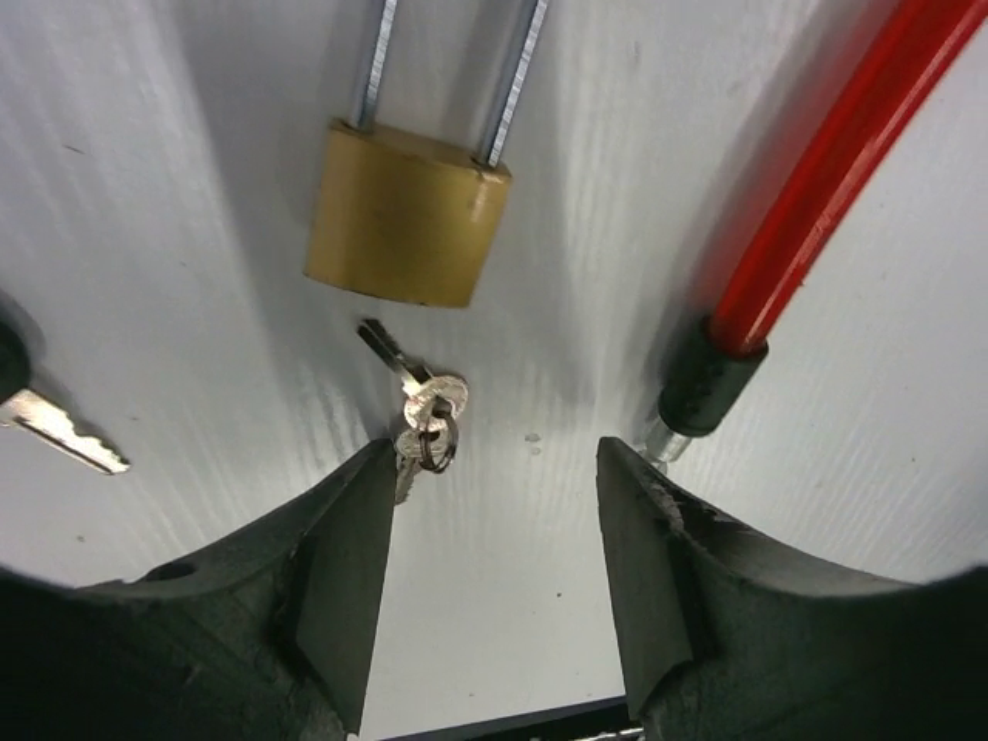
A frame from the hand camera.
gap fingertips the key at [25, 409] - 0.099 metres.
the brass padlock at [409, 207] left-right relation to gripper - Left.
